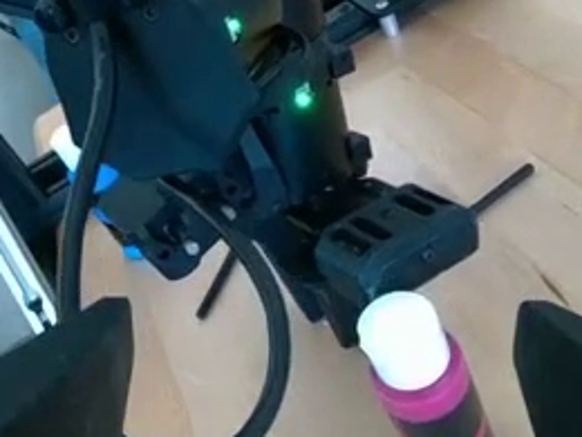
Prompt: Give three numbers, x, y, z, in mm: the position of the bottle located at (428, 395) relative to the camera, with axes x right, y down, z forward.
Response: [56, 64, 247]

